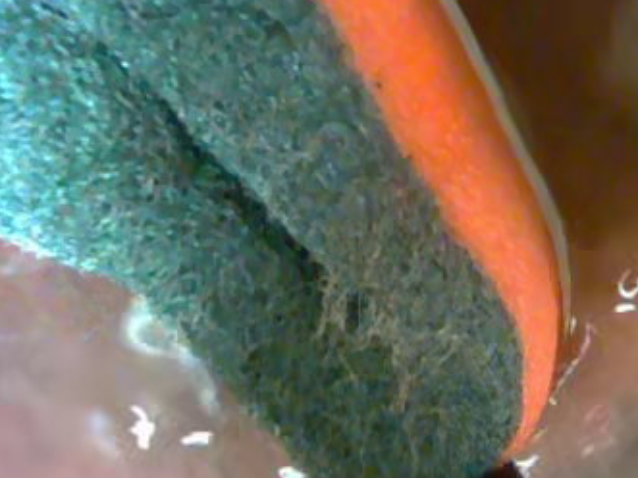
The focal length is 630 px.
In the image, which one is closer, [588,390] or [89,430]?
[588,390]

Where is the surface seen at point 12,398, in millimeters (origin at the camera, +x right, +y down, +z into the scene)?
(-47, 25, 109)

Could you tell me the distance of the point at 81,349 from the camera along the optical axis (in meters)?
0.101

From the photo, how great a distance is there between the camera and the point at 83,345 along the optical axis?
0.100 m

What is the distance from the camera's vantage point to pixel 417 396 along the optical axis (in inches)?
2.79

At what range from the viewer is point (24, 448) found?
0.114m

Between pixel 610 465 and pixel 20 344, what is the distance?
0.092 meters

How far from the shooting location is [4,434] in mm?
113

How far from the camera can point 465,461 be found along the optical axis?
0.067m

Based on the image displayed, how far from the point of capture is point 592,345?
3.29 inches

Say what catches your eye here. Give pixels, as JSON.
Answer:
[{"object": "sponge", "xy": [174, 216]}]

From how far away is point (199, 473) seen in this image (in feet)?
0.359

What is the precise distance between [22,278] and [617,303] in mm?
83

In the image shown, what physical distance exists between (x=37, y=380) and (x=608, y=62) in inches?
3.74

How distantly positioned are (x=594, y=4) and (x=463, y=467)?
52mm

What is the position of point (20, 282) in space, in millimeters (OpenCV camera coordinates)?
(-42, 6, 97)
